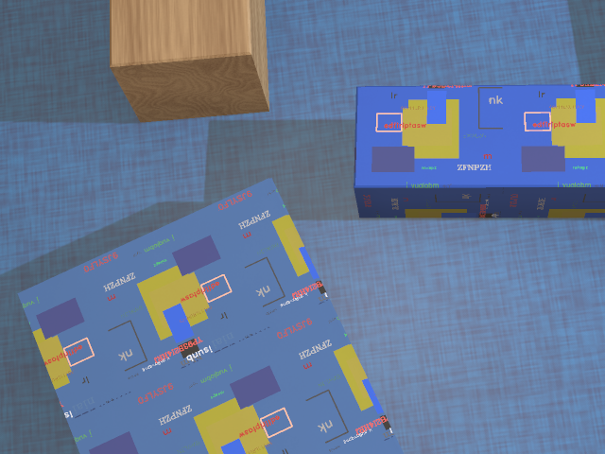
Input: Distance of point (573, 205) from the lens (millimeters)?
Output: Roughly 559 millimeters
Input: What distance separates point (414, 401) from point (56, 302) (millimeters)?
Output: Roughly 157 millimeters
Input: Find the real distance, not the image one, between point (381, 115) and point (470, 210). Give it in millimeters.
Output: Roughly 57 millimeters
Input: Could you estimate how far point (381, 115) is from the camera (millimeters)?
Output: Roughly 557 millimeters
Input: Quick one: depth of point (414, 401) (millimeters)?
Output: Roughly 556 millimeters
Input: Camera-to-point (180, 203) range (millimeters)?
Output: Roughly 596 millimeters
